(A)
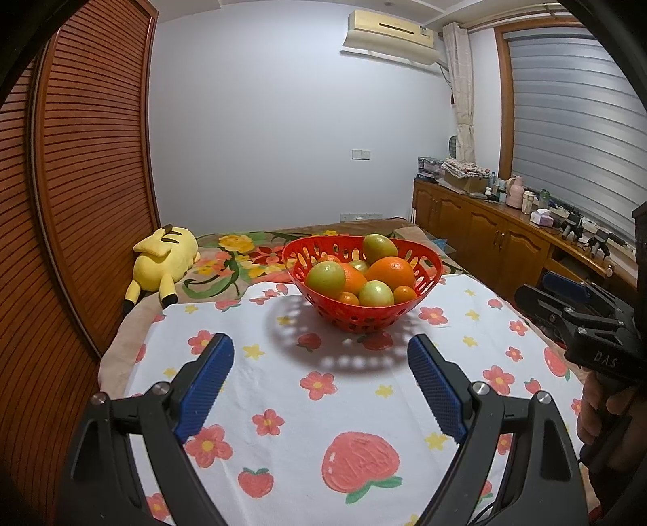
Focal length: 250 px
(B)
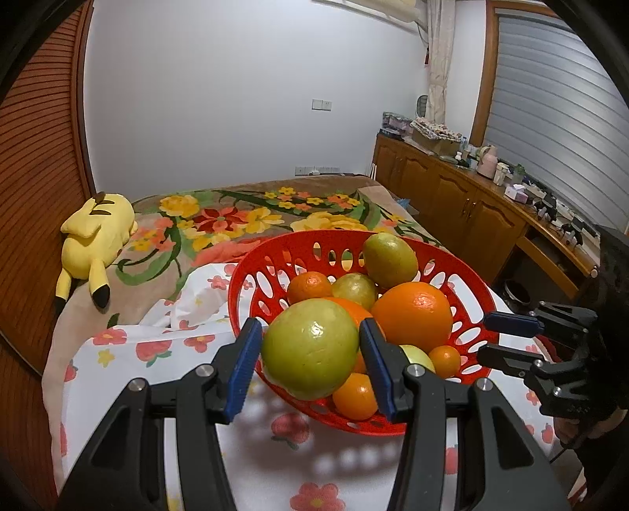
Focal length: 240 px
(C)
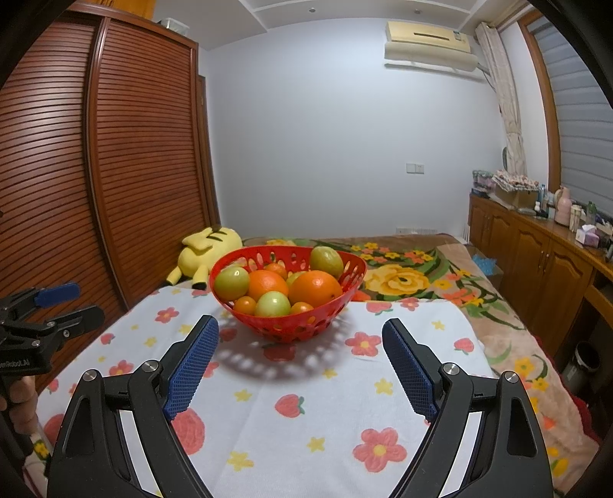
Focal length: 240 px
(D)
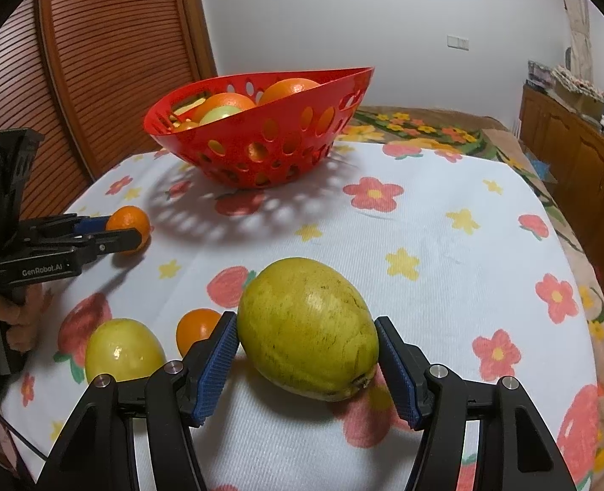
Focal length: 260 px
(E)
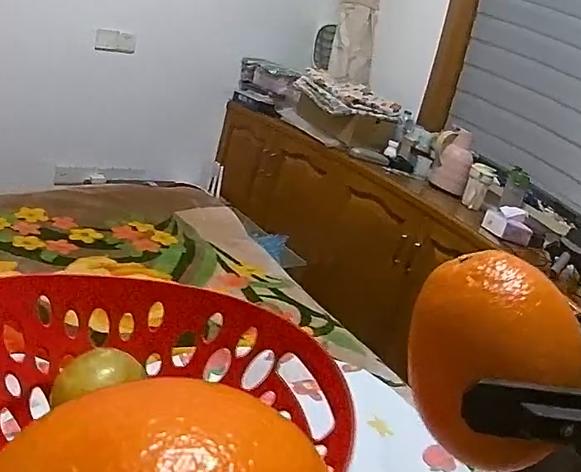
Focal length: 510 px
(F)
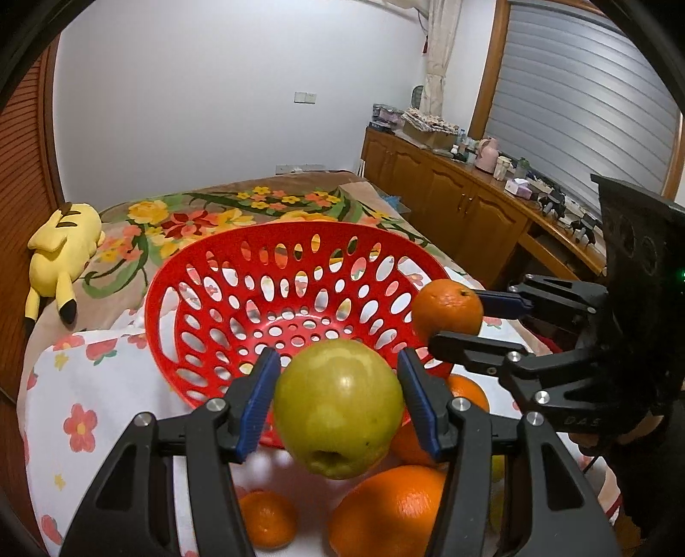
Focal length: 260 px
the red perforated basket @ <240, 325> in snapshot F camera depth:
10.4 inches.
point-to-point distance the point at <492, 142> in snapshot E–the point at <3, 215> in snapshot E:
67.7 inches.
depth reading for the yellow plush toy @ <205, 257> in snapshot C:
40.9 inches.
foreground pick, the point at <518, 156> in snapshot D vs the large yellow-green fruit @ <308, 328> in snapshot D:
The large yellow-green fruit @ <308, 328> in snapshot D.
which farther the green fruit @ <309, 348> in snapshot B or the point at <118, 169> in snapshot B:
The point at <118, 169> in snapshot B.
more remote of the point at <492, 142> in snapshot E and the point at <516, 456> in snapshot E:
The point at <492, 142> in snapshot E.
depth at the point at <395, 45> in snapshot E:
84.1 inches.
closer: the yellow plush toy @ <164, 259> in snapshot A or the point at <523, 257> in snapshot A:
The yellow plush toy @ <164, 259> in snapshot A.
